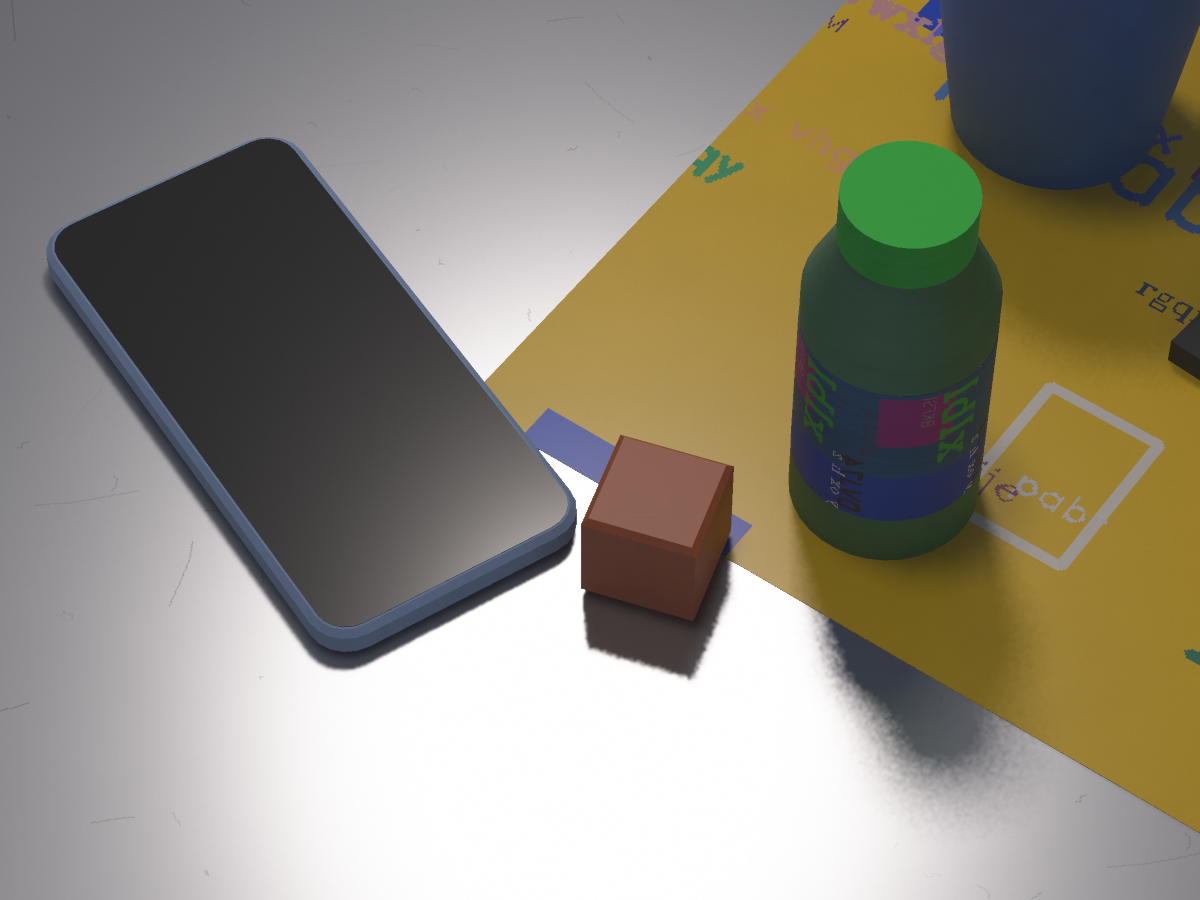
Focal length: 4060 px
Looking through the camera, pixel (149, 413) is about 94.0 cm away.
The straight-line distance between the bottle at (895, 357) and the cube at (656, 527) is 6.8 cm.
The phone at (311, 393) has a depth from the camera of 93.3 cm.
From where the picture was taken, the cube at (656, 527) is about 88.7 cm away.
